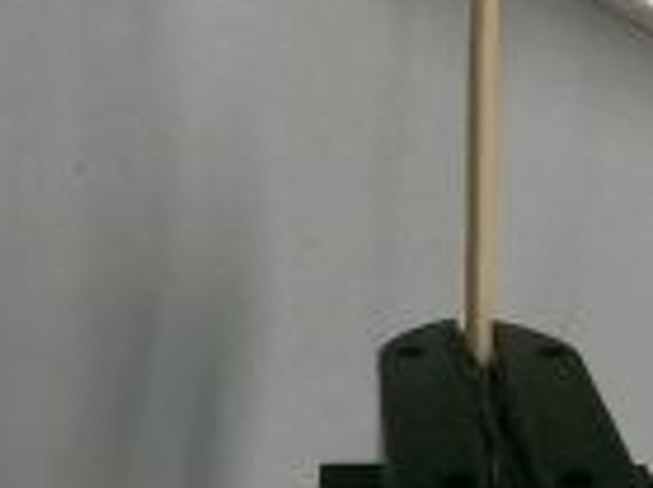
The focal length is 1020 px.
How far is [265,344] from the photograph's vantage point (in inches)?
5.14

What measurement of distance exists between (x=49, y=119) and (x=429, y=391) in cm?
5.3

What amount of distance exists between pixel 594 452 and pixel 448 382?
0.017 meters

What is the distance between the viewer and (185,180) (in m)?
0.124

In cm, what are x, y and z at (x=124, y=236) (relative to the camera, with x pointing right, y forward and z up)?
(-2.3, 11.9, 0.1)

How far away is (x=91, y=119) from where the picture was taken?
0.117 metres

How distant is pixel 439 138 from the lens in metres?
0.149

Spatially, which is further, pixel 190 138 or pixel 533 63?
pixel 533 63

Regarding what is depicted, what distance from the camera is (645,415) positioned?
7.02 inches

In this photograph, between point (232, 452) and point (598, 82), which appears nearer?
point (232, 452)

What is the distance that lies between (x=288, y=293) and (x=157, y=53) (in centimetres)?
3.4

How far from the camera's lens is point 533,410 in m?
0.084

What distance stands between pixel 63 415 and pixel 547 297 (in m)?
0.082

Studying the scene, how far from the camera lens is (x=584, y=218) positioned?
0.169 m

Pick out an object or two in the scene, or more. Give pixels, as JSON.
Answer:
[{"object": "skewer", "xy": [481, 63]}]

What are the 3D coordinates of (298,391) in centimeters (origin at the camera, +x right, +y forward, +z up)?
(-0.4, 13.3, -2.0)

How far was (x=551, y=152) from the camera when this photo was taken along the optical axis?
16.4cm

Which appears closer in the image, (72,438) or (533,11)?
(72,438)
